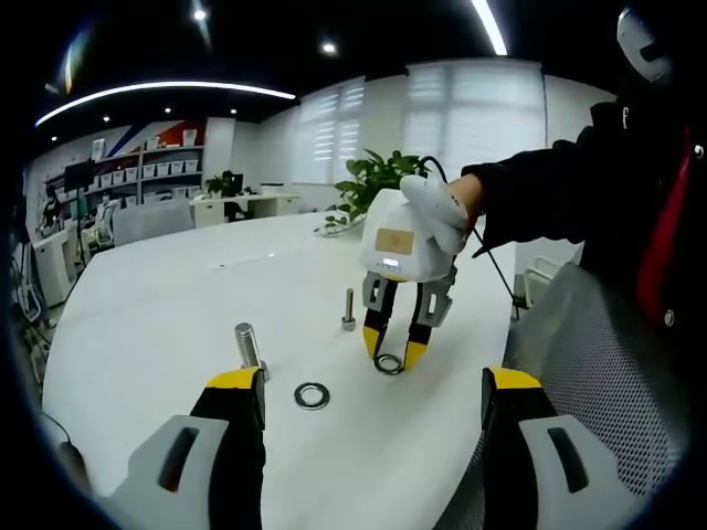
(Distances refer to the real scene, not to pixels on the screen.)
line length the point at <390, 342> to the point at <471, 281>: 35.1 cm.
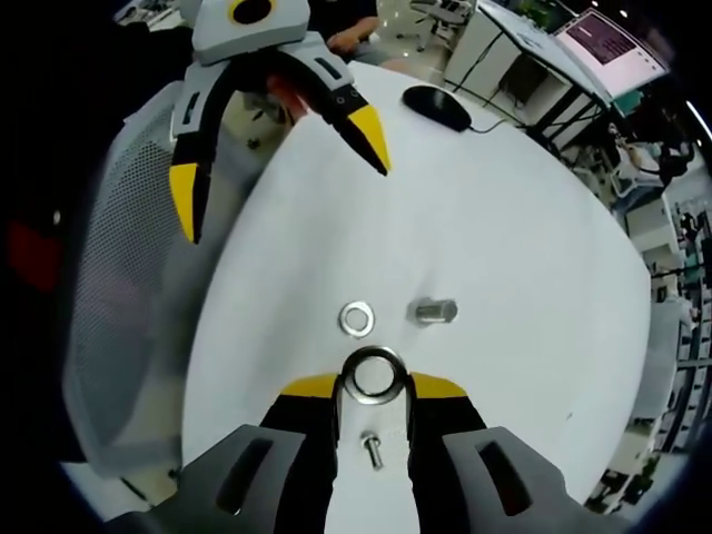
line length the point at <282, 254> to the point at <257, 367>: 12.0 cm.
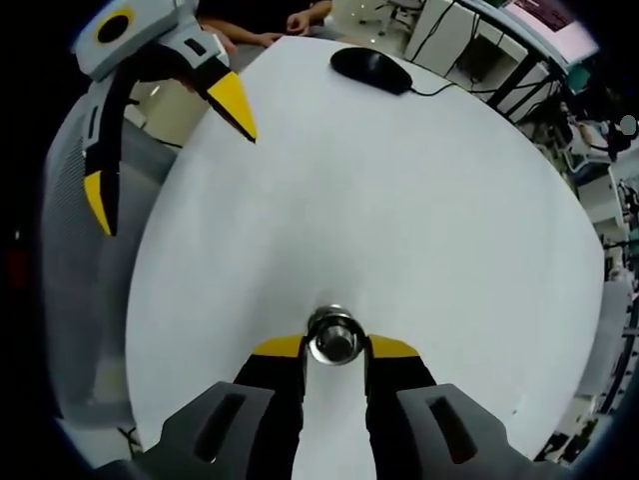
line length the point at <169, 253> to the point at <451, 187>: 29.9 cm.
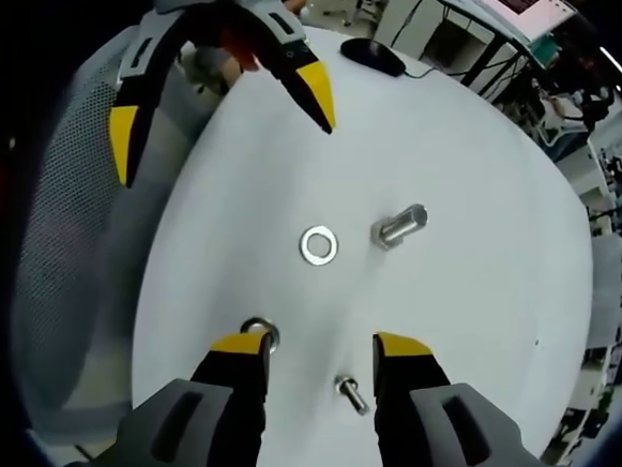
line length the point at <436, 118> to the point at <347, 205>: 21.5 cm.
